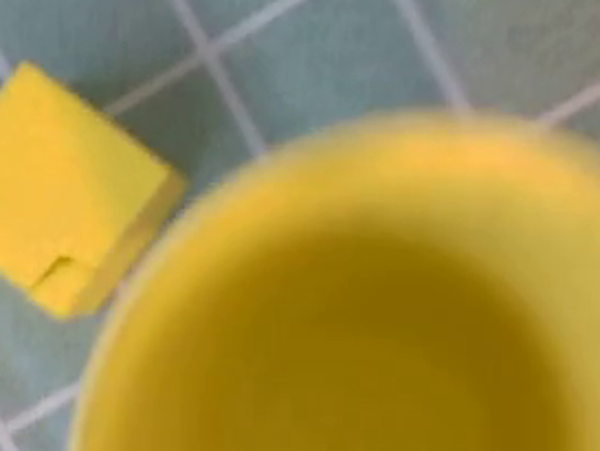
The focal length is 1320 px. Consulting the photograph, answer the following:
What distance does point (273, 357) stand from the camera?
0.259 metres

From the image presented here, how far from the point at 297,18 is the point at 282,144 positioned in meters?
0.025

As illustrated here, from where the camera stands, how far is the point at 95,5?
0.291 meters

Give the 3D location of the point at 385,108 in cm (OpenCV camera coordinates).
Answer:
(1.7, -2.3, 27.3)

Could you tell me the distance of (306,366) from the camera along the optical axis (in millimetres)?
261

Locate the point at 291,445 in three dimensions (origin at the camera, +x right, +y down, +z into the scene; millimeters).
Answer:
(-2, 43, 260)

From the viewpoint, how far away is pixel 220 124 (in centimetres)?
28.3

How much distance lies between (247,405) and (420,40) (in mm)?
80

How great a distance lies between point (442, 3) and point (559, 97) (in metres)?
0.029

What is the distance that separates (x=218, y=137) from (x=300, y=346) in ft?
0.169

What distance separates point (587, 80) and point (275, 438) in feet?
0.304

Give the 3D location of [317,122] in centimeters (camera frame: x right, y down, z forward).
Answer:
(0.3, -2.1, 27.5)

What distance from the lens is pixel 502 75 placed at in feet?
0.890

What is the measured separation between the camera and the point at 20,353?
29.7 centimetres

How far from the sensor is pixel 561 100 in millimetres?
271

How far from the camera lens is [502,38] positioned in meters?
0.271

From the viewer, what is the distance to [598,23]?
0.270 meters
